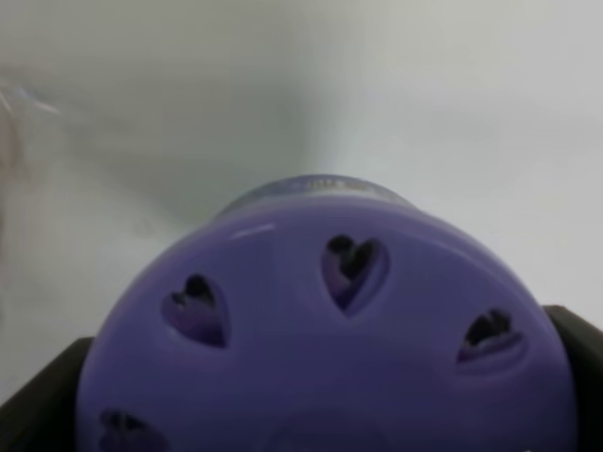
> Do you think the lid at column 329, row 336 or pixel column 35, row 346 is closer to the camera?
lid at column 329, row 336
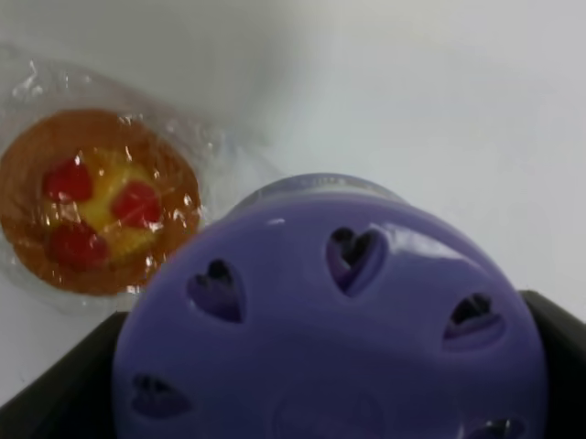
> Do you think pixel column 568, row 16 or pixel column 238, row 227 is closer to the camera?
pixel column 238, row 227
